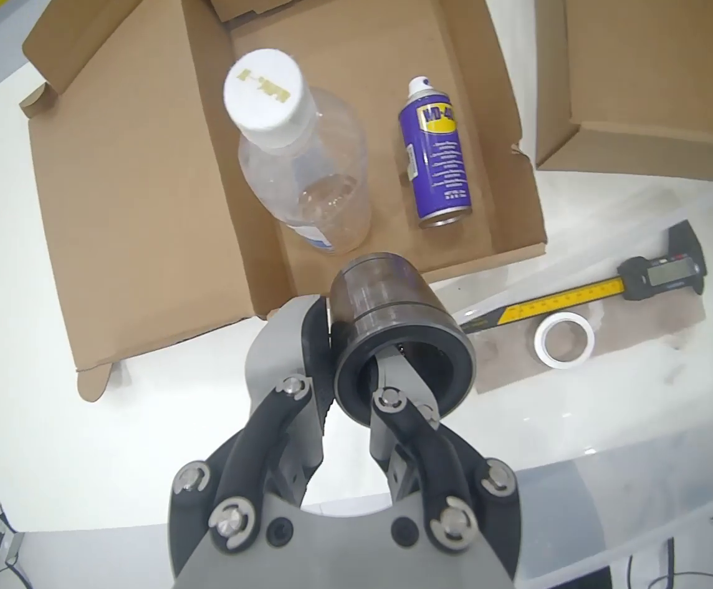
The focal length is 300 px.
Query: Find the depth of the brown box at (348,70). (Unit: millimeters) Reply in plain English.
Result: Looks like 287 mm.
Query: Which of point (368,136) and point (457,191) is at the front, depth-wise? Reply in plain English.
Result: It's point (457,191).
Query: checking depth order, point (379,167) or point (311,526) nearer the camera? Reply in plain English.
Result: The closer one is point (311,526).
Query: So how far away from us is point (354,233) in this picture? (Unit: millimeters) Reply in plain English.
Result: Point (354,233) sits about 239 mm away.
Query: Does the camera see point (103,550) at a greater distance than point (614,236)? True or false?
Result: true
